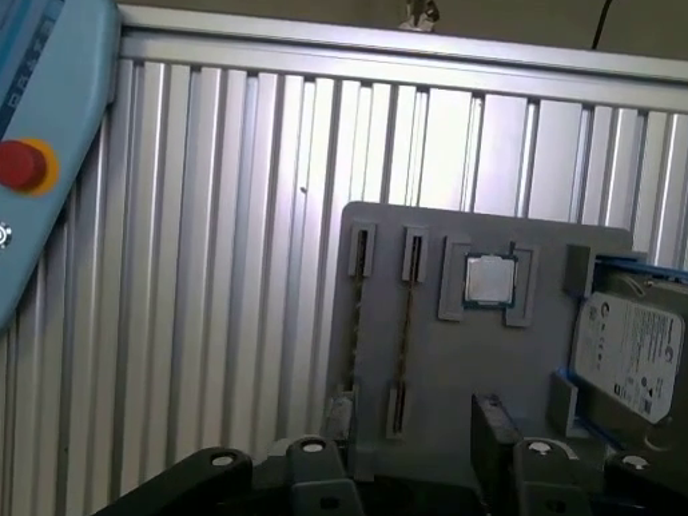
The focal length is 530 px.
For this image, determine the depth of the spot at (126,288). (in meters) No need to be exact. 0.39 meters.
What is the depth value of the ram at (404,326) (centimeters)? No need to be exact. 37 centimeters.
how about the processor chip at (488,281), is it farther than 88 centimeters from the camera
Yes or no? No.
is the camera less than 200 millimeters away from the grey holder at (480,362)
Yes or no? No.
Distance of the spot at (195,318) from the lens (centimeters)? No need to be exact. 39 centimeters.
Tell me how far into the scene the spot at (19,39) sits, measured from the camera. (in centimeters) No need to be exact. 35 centimeters.
